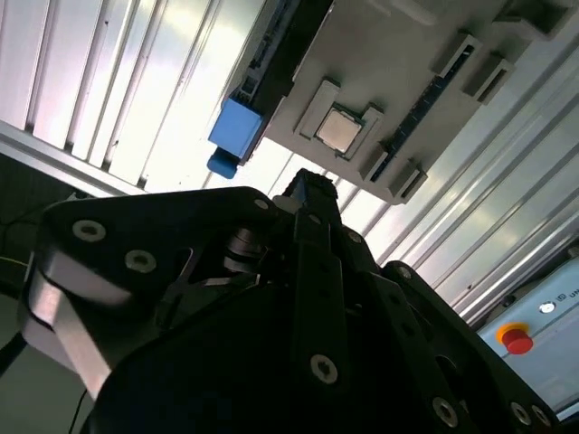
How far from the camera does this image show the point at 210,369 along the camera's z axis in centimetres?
6.2

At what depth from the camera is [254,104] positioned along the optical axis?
18.5 centimetres

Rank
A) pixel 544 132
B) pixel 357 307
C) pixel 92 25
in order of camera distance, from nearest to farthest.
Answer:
pixel 357 307 < pixel 92 25 < pixel 544 132

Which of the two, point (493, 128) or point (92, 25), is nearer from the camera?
point (92, 25)

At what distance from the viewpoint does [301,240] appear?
0.106 metres

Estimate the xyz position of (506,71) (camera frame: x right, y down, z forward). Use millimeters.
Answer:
(178, -117, 289)

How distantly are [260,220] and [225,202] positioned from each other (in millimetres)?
11

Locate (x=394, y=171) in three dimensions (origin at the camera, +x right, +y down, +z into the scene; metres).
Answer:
(0.106, -0.044, 0.357)

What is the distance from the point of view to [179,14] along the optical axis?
30.5 centimetres

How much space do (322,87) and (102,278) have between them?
283mm

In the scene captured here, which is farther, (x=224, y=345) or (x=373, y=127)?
(x=373, y=127)

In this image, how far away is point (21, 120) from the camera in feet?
1.168

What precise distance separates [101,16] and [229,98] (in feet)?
0.711

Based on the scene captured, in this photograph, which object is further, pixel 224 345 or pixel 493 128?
pixel 493 128

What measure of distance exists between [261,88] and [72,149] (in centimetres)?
28.3

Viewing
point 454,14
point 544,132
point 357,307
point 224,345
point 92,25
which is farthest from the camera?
point 544,132

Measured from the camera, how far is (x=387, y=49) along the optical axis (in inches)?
11.96

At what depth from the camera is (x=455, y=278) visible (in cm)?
43.3

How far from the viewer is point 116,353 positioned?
0.065 metres

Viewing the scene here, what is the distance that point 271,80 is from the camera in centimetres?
17.9

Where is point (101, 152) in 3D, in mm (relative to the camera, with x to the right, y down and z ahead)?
(-193, -65, 370)

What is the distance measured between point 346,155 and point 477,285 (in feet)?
0.809

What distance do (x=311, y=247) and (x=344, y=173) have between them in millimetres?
271
